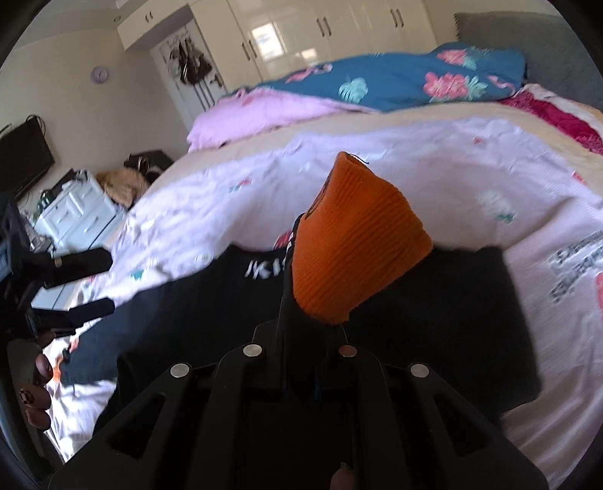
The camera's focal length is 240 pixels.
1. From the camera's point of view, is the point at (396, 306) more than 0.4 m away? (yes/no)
No.
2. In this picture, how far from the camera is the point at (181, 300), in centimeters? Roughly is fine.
28 cm.
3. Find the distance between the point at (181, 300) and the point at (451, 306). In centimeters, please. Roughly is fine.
32 cm.
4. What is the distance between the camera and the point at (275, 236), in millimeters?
341 mm.
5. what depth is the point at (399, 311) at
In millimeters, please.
183 mm.
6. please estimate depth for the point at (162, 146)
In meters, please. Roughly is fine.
2.36 m.
